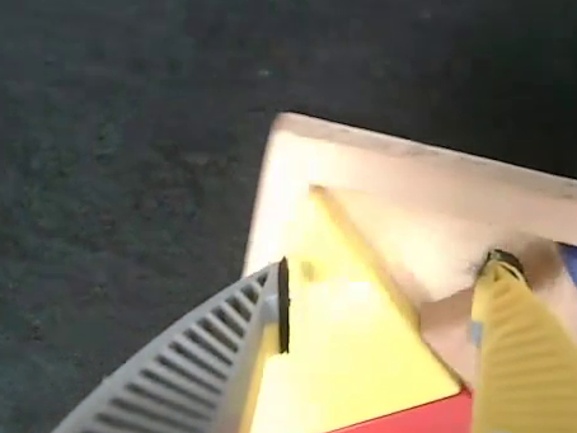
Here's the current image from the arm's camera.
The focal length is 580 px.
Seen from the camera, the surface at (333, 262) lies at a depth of twelve centimetres.
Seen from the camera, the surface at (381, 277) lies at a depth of thirteen centimetres.
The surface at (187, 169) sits twelve centimetres from the camera.
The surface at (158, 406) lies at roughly nine centimetres from the camera.
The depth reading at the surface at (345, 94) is eleven centimetres.
